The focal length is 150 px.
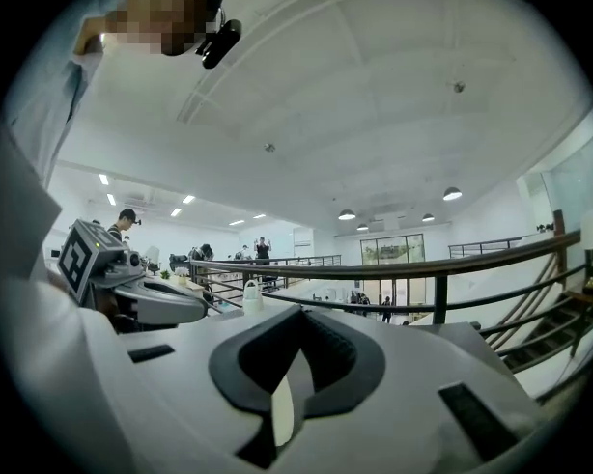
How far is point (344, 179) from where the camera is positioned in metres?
4.218

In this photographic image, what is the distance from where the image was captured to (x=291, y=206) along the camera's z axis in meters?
4.347

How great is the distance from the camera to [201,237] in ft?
19.920

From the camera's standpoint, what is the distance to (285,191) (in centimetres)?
404.9

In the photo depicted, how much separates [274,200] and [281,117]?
6.763ft

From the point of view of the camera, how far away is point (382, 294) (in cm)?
647.6

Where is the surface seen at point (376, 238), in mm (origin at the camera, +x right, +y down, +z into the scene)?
(3577, 103, 6031)

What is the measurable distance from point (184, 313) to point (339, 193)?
215.96 inches

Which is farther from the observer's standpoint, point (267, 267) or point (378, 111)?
point (378, 111)

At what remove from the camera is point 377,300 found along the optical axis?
6471mm

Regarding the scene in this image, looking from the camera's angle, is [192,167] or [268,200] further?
[268,200]

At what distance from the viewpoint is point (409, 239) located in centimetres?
538.0

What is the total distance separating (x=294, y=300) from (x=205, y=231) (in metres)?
6.753

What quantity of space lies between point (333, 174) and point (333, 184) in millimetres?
565

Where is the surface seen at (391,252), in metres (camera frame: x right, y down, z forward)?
(4.170, 0.705, 5.682)

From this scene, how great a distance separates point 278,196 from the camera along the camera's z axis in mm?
3913

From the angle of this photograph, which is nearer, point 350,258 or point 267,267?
point 267,267

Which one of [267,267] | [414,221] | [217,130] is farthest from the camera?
[414,221]

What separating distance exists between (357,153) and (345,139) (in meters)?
0.593

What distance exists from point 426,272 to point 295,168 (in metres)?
3.879

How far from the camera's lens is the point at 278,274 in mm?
1054

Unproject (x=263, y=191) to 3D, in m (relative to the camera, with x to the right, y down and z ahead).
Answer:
(-0.842, -1.138, 3.519)

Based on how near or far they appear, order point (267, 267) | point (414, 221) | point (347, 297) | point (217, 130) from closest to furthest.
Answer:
1. point (267, 267)
2. point (217, 130)
3. point (414, 221)
4. point (347, 297)
